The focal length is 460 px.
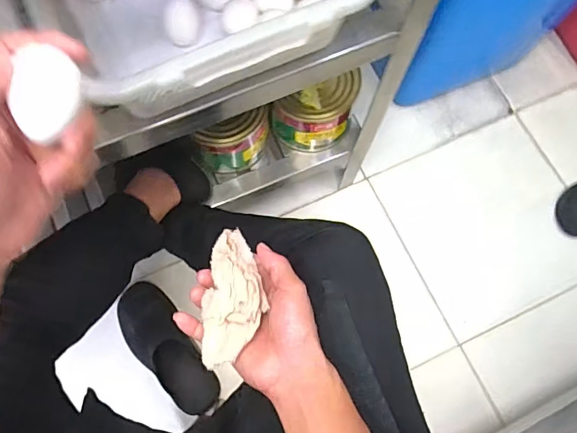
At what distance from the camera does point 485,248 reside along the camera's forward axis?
1.015 m

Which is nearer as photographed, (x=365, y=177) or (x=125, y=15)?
(x=125, y=15)

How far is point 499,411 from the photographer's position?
3.012 feet

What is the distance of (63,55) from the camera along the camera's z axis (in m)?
0.262

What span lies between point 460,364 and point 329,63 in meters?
0.691

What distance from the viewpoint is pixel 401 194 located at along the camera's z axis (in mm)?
1039

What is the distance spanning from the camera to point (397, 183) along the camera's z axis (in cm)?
104.2

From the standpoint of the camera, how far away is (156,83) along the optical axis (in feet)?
1.258

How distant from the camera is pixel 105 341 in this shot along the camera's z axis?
2.865 feet

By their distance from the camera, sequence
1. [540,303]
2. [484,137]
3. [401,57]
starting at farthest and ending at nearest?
[484,137] > [540,303] > [401,57]

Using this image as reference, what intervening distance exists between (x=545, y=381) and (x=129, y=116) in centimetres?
95.0

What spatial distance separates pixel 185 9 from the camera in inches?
19.30

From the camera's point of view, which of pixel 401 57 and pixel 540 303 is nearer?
pixel 401 57

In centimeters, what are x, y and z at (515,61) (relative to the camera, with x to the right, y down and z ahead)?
(53.7, -36.7, 109.6)

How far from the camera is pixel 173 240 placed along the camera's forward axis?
71.2 cm

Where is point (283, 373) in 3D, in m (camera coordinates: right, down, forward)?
(-0.004, 0.125, 0.366)

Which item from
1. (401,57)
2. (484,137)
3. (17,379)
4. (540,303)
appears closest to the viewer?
(17,379)

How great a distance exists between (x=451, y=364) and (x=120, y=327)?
0.678m

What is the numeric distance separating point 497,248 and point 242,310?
2.596 feet

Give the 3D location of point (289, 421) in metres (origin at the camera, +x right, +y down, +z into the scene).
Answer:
(0.000, 0.161, 0.360)

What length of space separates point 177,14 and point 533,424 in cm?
80.1

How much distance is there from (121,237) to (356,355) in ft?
1.211

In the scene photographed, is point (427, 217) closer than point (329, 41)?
No
